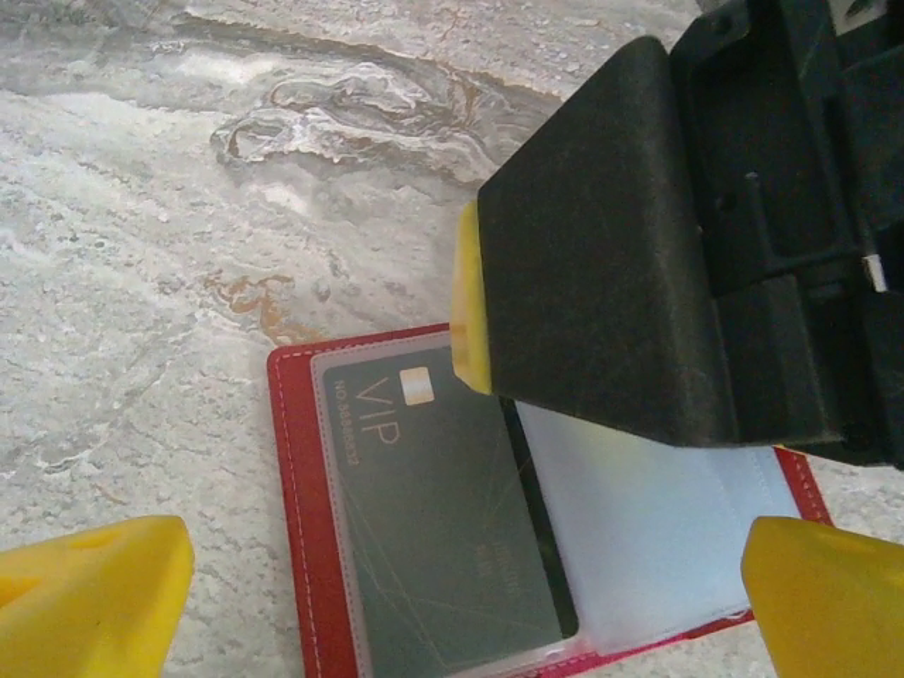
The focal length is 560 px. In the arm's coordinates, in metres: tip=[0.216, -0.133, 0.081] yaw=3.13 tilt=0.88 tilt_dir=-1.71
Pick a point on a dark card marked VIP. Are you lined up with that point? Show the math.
Dark card marked VIP: at (438, 537)
Where the gripper would land if it went straight down: (429, 563)
Gap right in the picture ≈ 0.003 m
Gap up in the picture ≈ 0.006 m
Picture right, in the arm's axes = (cos(yaw), sin(yaw)) = (cos(3.13), sin(3.13)) = (-1.000, 0.012)
Picture up, in the arm's axes = (-sin(yaw), cos(yaw)) = (-0.012, -1.000)
Move = gap right × picture right + gap up × picture up = 0.003 × (-1.000, 0.012) + 0.006 × (-0.012, -1.000) = (-0.003, -0.006) m
Goal = tip + move = (0.216, -0.133) + (-0.003, -0.006) = (0.213, -0.139) m
Distance to move = √((-0.003)² + (-0.006)²) = 0.007 m
Lined up (within 0.02 m)? 0.007 < 0.02, so yes
